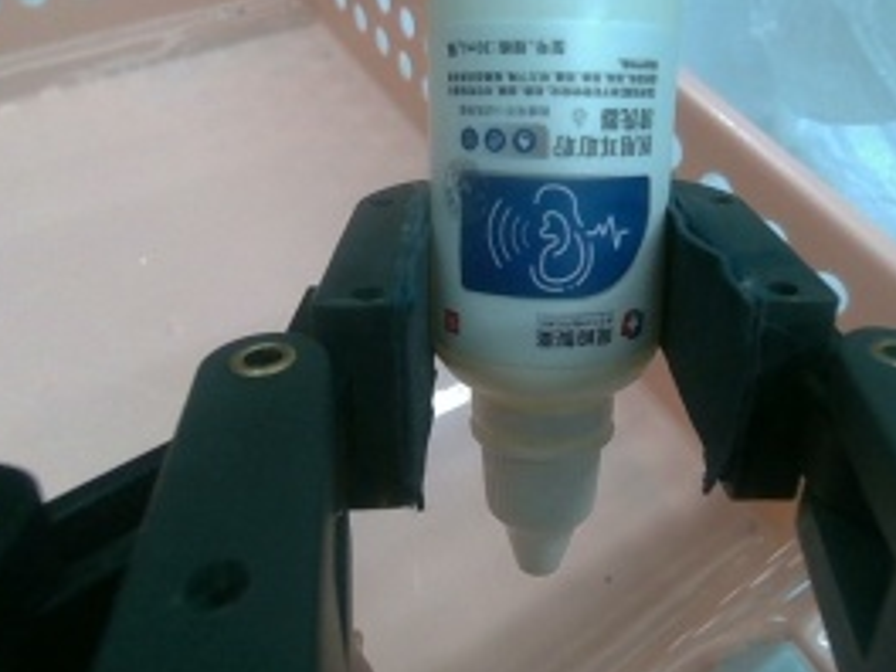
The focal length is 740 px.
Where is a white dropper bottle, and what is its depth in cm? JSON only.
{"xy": [551, 11], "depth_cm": 8.7}
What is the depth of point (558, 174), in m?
0.092
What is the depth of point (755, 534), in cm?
17.7
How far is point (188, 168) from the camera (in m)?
0.230
